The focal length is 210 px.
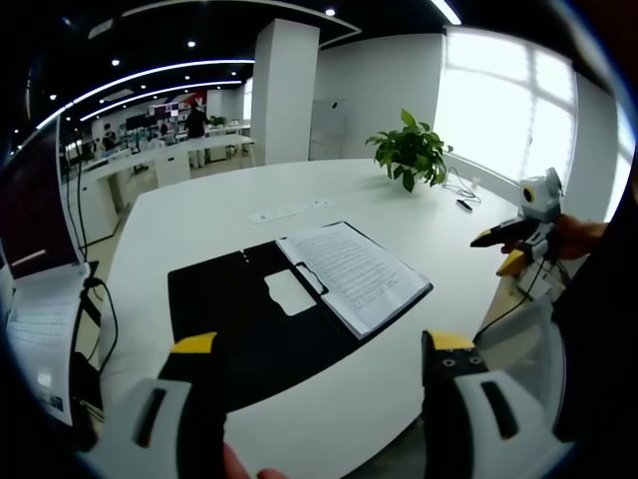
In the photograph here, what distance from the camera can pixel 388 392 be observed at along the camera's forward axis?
225 mm

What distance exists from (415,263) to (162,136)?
441.4cm

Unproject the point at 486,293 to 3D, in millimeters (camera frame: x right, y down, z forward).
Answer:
(409, 134, 389)

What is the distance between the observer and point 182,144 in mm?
2217

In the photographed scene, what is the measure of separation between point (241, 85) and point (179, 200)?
757.8 centimetres

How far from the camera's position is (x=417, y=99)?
6.615 feet

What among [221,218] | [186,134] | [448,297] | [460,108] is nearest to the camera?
[448,297]

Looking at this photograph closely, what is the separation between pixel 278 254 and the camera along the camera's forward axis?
46.4cm

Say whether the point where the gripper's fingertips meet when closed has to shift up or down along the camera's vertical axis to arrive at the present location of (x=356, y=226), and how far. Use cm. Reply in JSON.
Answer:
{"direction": "up", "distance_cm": 9.8}

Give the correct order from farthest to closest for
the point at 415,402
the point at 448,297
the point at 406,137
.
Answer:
1. the point at 406,137
2. the point at 448,297
3. the point at 415,402

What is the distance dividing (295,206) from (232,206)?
215 mm

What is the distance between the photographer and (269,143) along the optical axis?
2.66m

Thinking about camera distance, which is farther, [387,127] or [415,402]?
[387,127]

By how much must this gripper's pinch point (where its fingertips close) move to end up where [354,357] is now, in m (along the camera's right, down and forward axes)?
(0.045, 0.117, 0.160)

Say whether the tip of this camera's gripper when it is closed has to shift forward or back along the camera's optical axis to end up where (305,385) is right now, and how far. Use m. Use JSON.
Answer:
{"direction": "forward", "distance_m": 0.119}

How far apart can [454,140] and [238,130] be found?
5.04 metres

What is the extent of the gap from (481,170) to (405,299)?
2.30 meters

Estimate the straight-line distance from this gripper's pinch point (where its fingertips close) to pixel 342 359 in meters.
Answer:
0.20

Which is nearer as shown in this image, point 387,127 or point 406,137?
point 406,137

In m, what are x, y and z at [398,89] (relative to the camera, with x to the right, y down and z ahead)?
(1.020, -1.999, 2.137)

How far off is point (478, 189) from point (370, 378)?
5.840 feet

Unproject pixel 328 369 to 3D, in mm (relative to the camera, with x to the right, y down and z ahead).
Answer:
(10, 184, 257)

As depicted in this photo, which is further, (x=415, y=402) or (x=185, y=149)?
(x=185, y=149)

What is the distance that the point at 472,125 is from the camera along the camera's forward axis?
165.7cm

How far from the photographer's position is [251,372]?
0.783 ft

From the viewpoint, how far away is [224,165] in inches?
154.82

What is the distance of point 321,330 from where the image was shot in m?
0.31
